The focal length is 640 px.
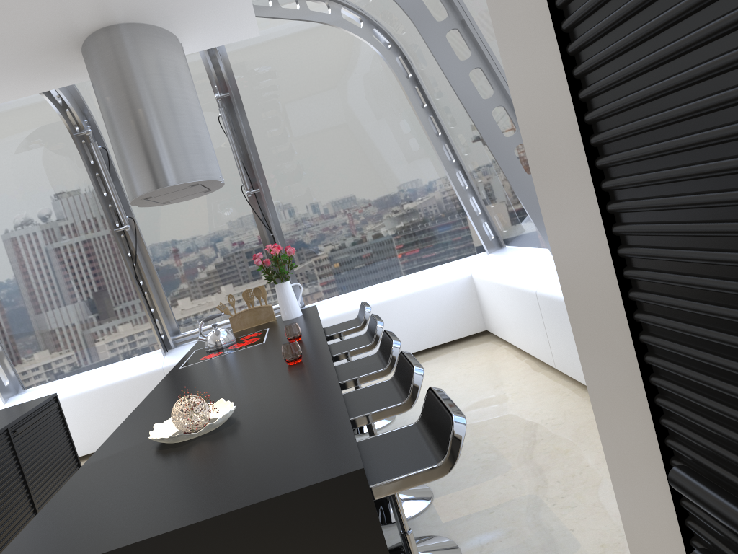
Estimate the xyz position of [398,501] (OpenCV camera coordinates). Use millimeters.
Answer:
(89, 687, 1957)

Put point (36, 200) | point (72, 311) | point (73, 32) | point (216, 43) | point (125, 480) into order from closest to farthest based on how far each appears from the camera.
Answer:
1. point (125, 480)
2. point (73, 32)
3. point (216, 43)
4. point (36, 200)
5. point (72, 311)

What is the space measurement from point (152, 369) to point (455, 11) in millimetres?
4073

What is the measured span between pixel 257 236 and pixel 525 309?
275 cm

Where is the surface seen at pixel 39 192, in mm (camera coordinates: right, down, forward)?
(-2964, -755, 5745)

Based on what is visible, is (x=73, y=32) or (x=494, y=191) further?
(x=494, y=191)

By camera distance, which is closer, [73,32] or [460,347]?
[73,32]

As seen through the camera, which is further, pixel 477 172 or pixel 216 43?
pixel 477 172

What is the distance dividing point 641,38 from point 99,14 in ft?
11.5

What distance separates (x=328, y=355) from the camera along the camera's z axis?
3.10 meters

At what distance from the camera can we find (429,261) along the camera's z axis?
21.9 feet

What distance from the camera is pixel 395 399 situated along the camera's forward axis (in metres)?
2.48

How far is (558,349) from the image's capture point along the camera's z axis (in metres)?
4.33

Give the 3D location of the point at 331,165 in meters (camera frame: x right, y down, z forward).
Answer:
(-0.36, -1.07, 6.15)

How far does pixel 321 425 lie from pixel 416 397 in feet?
1.65

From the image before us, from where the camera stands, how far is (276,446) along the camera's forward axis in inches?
77.1

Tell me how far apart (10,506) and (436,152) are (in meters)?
4.39

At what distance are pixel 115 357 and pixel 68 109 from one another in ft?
7.98

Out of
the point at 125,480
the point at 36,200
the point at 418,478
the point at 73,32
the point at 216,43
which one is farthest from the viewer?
the point at 36,200

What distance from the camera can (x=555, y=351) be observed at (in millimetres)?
4401

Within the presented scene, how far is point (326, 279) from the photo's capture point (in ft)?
21.4

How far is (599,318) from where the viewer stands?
1.02 metres

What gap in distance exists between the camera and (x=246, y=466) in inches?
73.2
